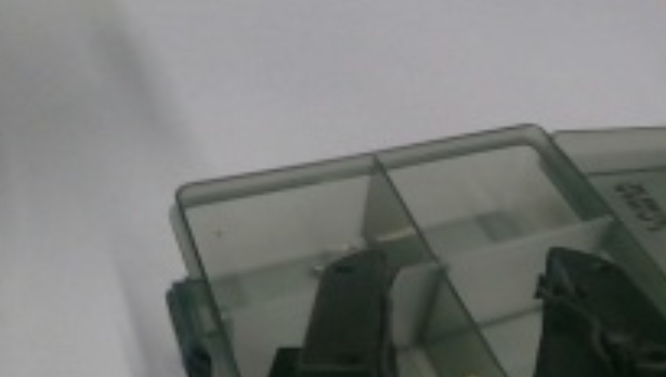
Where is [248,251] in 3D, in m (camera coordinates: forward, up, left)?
(0.235, -0.021, 0.027)

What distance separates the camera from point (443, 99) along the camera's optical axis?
0.329 metres

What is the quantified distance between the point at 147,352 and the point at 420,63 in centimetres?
19.6

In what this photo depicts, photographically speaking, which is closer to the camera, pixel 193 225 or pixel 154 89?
pixel 193 225

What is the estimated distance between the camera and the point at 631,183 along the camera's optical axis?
27.9cm

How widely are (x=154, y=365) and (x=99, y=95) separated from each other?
0.136 m

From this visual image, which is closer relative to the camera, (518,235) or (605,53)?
(518,235)

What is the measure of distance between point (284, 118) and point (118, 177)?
73 millimetres

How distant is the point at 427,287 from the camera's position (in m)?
0.203

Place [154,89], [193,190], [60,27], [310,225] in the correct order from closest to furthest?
[193,190] → [310,225] → [154,89] → [60,27]

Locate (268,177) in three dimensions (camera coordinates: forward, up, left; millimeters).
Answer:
(222, 3, 19)

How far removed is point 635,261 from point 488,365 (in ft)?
0.218

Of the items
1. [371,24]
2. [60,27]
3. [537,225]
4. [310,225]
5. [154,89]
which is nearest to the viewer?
[310,225]

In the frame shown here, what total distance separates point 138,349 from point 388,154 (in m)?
0.100

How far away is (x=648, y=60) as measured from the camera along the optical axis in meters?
0.369

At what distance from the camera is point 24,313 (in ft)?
0.751

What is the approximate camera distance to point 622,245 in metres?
0.218

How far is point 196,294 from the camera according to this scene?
190 millimetres

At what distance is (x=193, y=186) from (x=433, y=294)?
7.7cm

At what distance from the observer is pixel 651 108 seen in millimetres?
337

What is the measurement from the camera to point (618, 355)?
0.236 ft

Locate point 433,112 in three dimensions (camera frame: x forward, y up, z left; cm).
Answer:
(32.0, 3.4, -4.6)

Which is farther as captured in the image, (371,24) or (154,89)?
(371,24)
